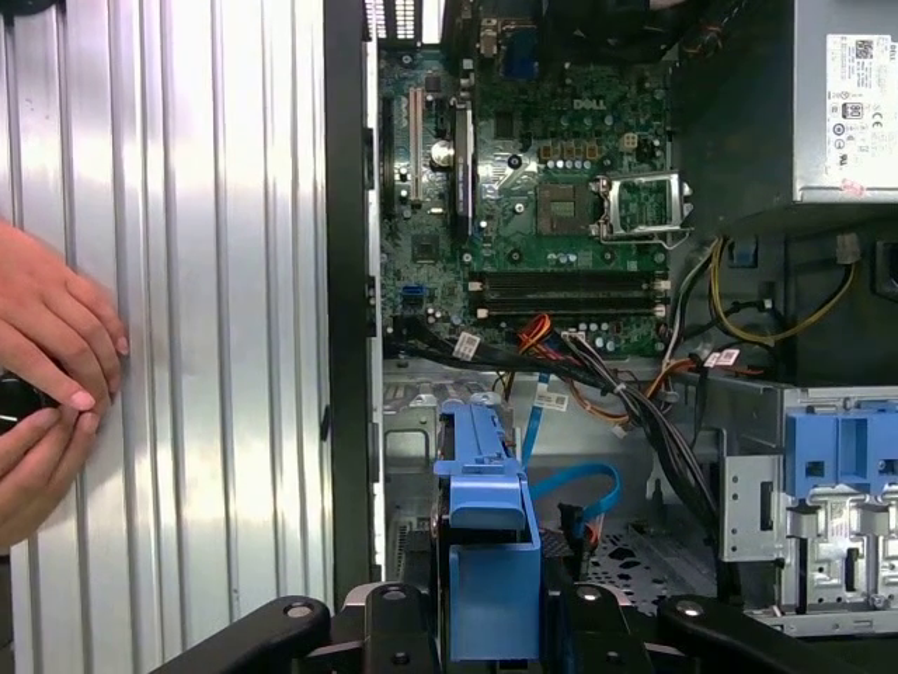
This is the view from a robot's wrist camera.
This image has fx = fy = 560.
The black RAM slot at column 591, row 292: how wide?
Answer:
3.3 centimeters
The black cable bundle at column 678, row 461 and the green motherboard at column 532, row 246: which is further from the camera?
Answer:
The green motherboard
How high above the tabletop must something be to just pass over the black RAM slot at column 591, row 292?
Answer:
2.6 centimeters
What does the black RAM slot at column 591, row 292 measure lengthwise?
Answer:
14.7 centimeters
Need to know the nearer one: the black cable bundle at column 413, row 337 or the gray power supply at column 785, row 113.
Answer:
The gray power supply
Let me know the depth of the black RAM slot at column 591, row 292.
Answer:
44.0 centimeters
